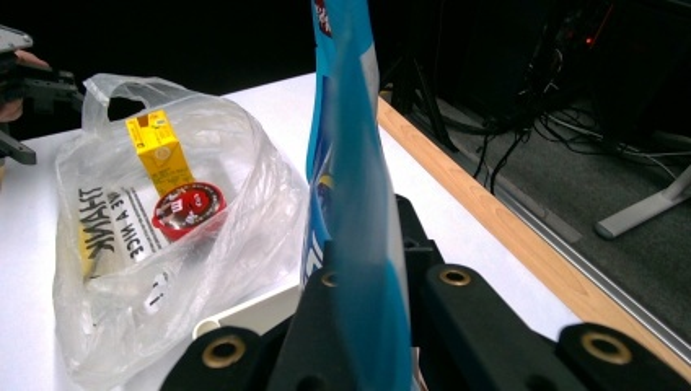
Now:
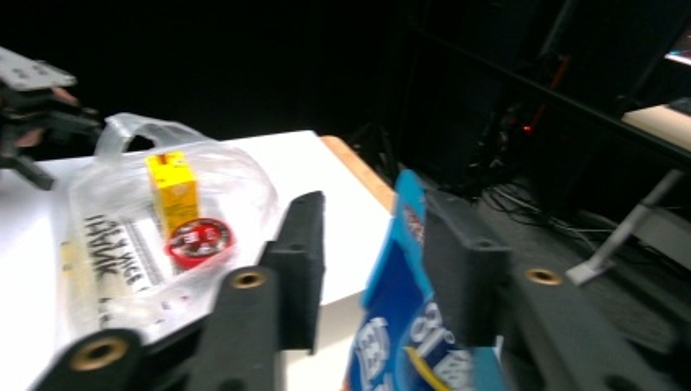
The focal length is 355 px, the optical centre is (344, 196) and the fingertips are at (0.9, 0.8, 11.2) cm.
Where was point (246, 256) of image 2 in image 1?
[233, 222]
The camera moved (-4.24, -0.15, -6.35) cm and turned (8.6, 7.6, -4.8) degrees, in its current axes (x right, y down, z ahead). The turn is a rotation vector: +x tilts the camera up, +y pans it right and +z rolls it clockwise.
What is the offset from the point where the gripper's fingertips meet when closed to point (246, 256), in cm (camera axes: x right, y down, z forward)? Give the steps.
Match in image 1: (233, 222)
Lens distortion: small
Without the rotation = (233, 222) rotated by (-8.6, -7.6, 4.8) degrees = (171, 267)
Disparity in x = 171 - 246 = -75 px
Pixels from centre = 171 - 344 = -173 px
Depth = (focal length * move right - pixels from centre * move ahead) / disparity = (355 * (-4.24) - (-173) * (-6.35)) / (-75) = (-1505.2 - 1098.55) / (-75) = -2603.75 / (-75) = 34.7 cm
Right of the camera = (x - centre x) * depth / focal length = (246 - 344) * 34.7 / 355 = -9.6 cm
Down from the camera = (y - centre y) * depth / focal length = (256 - 196) * 34.7 / 355 = 5.9 cm
Offset = (right, down, depth) - fingertips = (-9.6, 5.9, 34.7) - (0.9, 0.8, 11.2) = (-10.5, 5.1, 23.5) cm
Between the fingers? no
